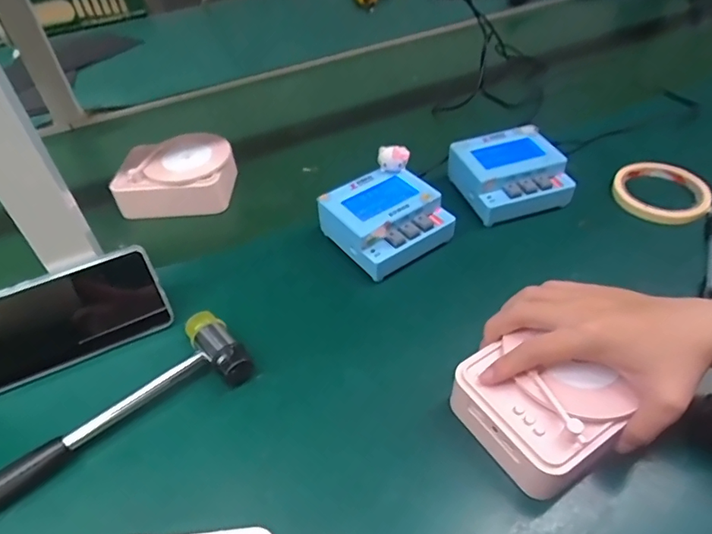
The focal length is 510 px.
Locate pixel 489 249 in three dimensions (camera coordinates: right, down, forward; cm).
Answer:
(14.3, -1.8, 53.8)

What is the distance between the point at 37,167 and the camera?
36.4 centimetres

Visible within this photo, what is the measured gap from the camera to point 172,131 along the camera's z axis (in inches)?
31.54

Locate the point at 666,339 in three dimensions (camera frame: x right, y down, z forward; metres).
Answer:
(0.196, 0.046, 0.320)

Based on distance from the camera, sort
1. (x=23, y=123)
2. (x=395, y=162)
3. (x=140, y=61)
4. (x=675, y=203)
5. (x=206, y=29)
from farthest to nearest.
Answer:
(x=206, y=29) → (x=140, y=61) → (x=675, y=203) → (x=395, y=162) → (x=23, y=123)

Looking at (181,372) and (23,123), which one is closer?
(23,123)

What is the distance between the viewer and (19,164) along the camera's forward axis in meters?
0.358

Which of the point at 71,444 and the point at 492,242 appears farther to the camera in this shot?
the point at 492,242

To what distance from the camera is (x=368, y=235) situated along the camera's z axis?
462mm

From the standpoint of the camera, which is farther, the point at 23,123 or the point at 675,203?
the point at 675,203

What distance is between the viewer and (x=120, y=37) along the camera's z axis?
1023mm

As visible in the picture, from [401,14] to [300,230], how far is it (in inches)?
34.23

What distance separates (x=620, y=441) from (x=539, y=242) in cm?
25.3

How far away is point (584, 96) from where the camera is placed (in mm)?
813

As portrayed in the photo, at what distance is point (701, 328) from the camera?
0.316m

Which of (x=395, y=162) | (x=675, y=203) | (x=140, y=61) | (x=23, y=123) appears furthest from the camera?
(x=140, y=61)

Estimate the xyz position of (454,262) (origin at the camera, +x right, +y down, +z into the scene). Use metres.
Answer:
(0.104, -0.005, 0.537)

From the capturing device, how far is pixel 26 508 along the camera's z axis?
34.7cm

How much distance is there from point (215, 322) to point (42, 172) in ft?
0.562

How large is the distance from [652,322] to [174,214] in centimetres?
49.2

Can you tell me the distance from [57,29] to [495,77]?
1039 mm

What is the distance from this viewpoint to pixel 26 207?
377 millimetres

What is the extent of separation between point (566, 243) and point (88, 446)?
0.482m
